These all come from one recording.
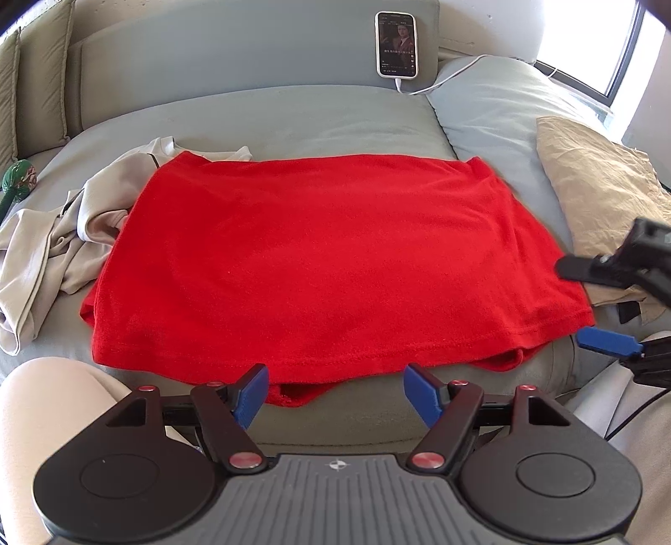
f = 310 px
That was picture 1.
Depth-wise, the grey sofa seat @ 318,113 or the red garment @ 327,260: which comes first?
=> the red garment
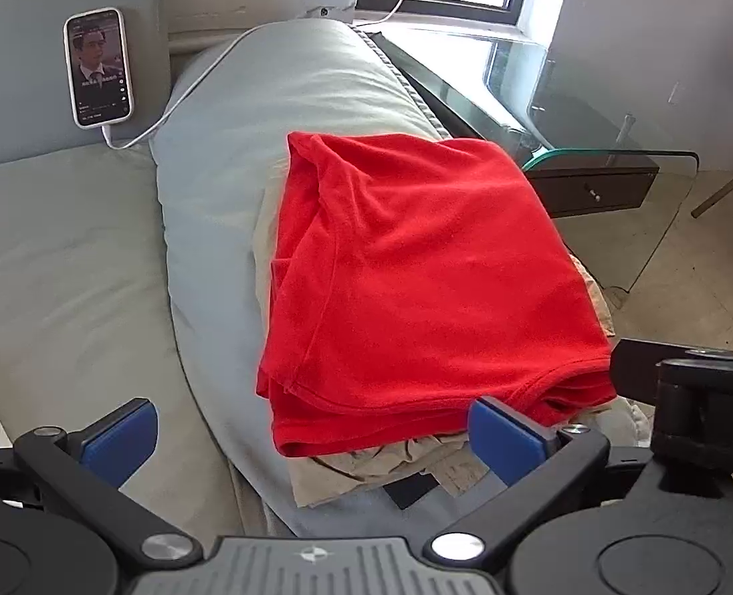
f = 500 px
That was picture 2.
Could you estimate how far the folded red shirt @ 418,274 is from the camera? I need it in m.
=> roughly 0.310 meters
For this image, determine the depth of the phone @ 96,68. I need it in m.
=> roughly 0.528 meters
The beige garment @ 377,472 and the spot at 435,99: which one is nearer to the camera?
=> the beige garment @ 377,472
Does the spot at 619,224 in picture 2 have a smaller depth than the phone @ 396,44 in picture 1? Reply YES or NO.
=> NO
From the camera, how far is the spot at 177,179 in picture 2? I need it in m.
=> roughly 0.500 meters
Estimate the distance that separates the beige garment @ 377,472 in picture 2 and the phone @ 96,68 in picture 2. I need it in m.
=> roughly 0.594 meters
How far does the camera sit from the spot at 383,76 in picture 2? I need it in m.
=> roughly 0.569 meters
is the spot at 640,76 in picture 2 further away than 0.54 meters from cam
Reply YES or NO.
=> YES
